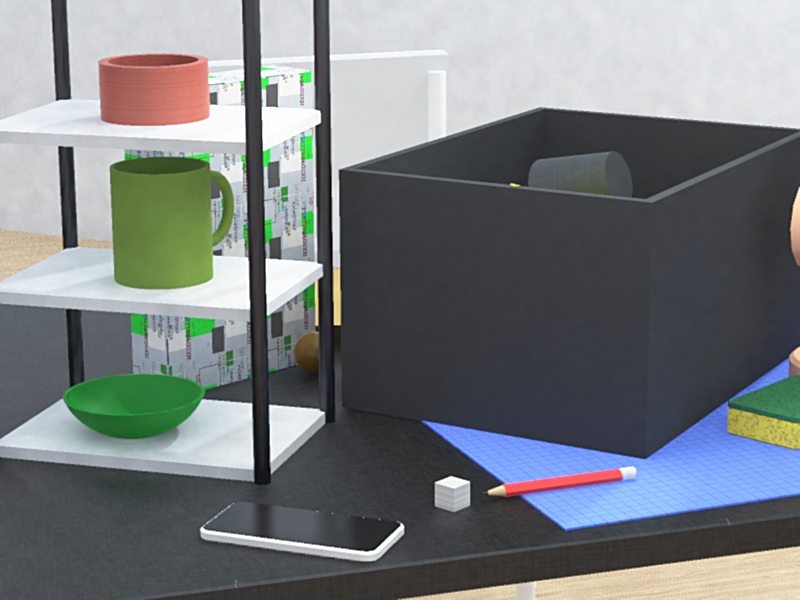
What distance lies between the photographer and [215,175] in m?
1.719

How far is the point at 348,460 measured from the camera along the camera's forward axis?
66.34 inches

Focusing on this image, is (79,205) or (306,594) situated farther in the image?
(79,205)

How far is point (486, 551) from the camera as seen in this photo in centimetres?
148.4

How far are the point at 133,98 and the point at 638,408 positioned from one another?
49.1cm

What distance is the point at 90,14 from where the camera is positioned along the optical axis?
18.019 ft

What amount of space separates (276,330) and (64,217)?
9.69 inches

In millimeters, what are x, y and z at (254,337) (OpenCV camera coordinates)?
(-116, 30, 1597)

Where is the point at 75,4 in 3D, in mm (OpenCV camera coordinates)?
(-894, -814, 5507)

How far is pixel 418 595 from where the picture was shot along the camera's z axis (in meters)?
1.471

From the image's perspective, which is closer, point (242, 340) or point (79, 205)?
point (242, 340)

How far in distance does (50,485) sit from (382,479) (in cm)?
27.1

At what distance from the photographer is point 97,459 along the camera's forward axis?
5.487ft

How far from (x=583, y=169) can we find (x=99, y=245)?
3838 millimetres

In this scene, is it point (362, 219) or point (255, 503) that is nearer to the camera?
point (255, 503)

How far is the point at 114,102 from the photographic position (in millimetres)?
1647

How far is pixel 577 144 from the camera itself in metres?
2.080
